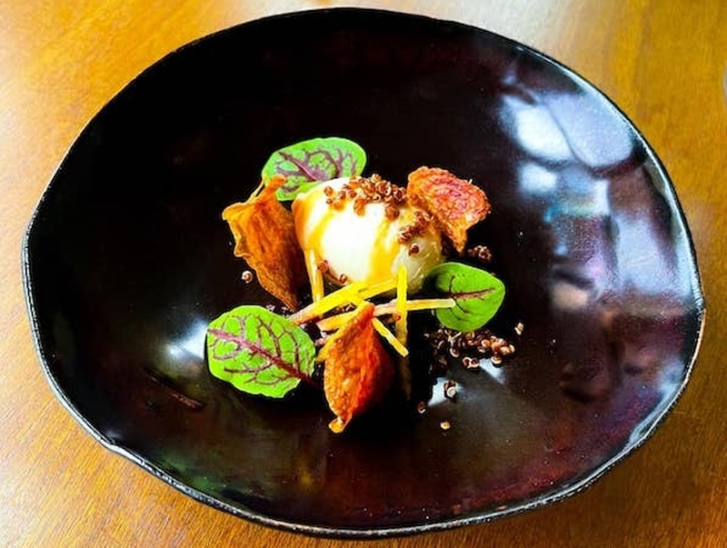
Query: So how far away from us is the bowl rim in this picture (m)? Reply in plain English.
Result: The distance between the lens and the bowl rim is 0.386 m.
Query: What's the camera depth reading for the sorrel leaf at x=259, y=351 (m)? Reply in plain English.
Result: The estimated depth of the sorrel leaf at x=259, y=351 from the camera is 0.442 m.
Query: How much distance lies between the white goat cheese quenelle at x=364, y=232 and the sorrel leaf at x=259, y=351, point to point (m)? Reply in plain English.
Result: The actual distance between the white goat cheese quenelle at x=364, y=232 and the sorrel leaf at x=259, y=351 is close to 0.062 m.
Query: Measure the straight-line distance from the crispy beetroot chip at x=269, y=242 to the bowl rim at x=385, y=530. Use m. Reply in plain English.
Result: The actual distance between the crispy beetroot chip at x=269, y=242 and the bowl rim at x=385, y=530 is close to 0.125 m.
